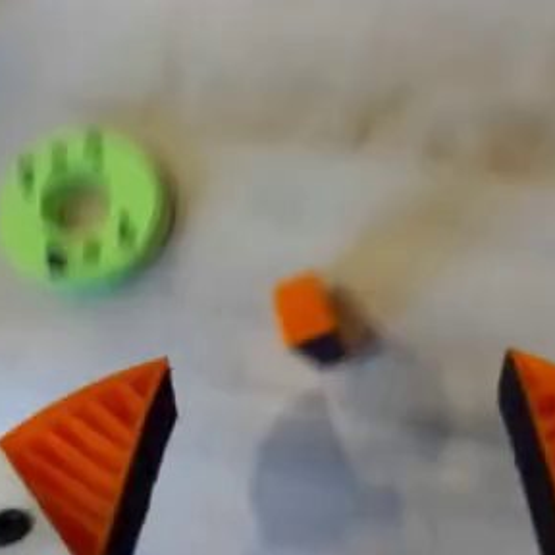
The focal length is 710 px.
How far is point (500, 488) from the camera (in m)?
0.325
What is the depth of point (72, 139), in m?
0.365
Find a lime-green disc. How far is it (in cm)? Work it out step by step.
Pixel: (85, 218)
Edge pixels: (84, 130), (84, 288)
Size in the image = 288 - 130 = 158 px
Real size ≈ 8.5 cm
Distance = focal length · real size / size in the image = 710 · 8.5 / 158 = 38.2 cm
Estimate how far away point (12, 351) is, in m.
0.366
